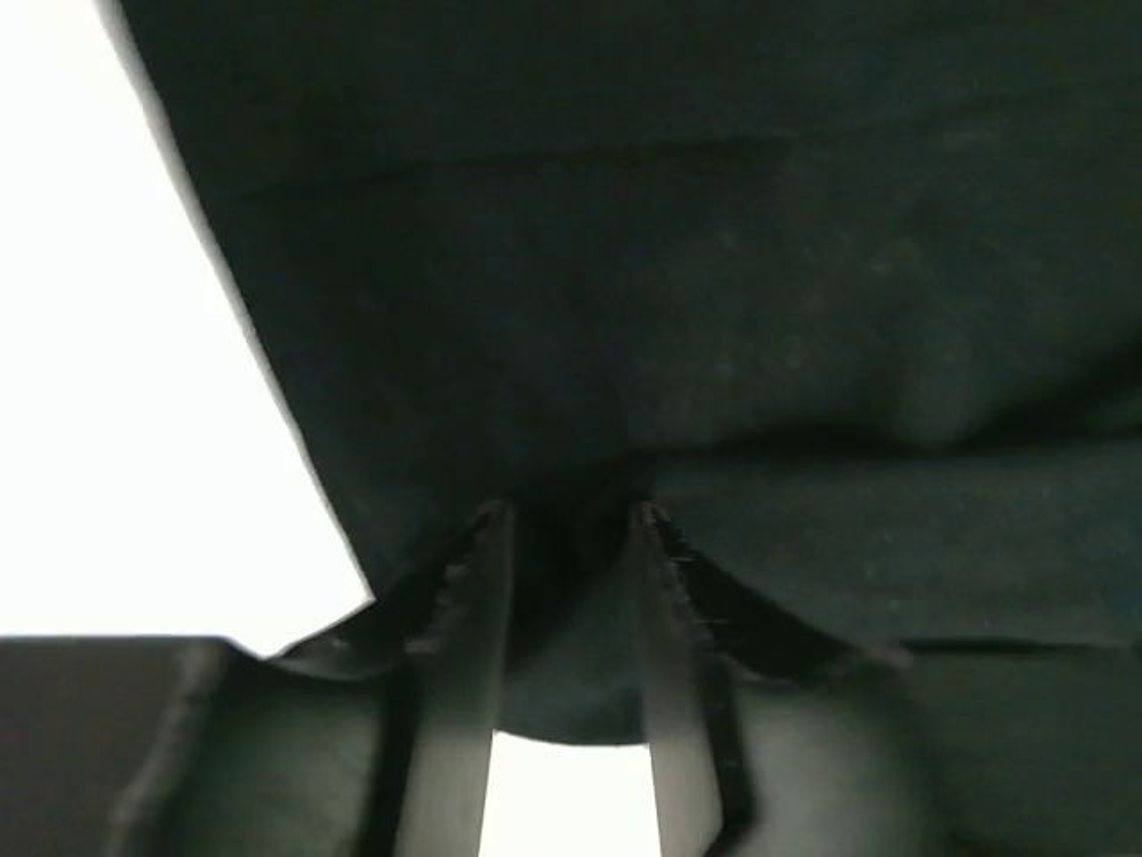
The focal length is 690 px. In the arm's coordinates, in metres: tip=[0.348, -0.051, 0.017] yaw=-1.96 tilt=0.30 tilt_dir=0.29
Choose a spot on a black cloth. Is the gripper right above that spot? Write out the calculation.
Black cloth: at (775, 268)
Spot straight below the gripper: (564, 513)
Error right in the image ≈ 0.035 m
Error up in the image ≈ 0.057 m
Image right, in the arm's axes = (cos(yaw), sin(yaw)) = (cos(-1.96), sin(-1.96)) = (-0.379, -0.925)
Image up, in the arm's axes = (-sin(yaw), cos(yaw)) = (0.925, -0.379)
Move = error right · image right + error up · image up = 0.035 · (-0.379, -0.925) + 0.057 · (0.925, -0.379) = (0.039, -0.054) m
Target = tip + move = (0.348, -0.051) + (0.039, -0.054) = (0.387, -0.105) m
Distance to move = √(0.039² + (-0.054)²) = 0.067 m
Lined up (within 0.02 m)? 0.067 ≥ 0.02, so no
